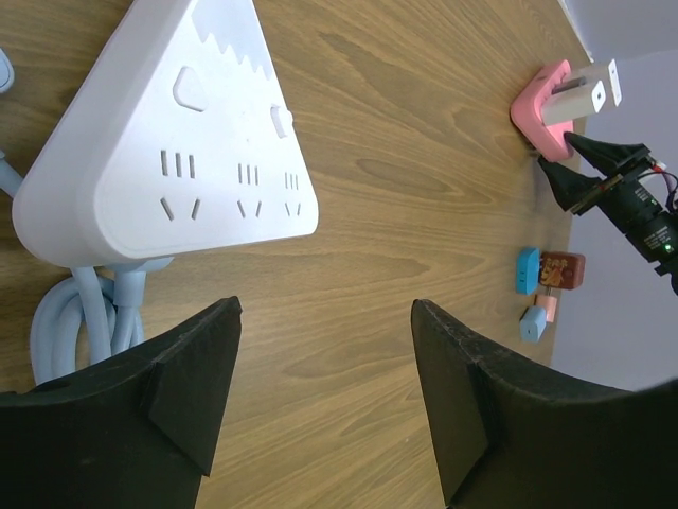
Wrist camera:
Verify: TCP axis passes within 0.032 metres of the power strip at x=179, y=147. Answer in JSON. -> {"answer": false}
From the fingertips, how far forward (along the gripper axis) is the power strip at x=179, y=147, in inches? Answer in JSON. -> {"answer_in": 1.1}
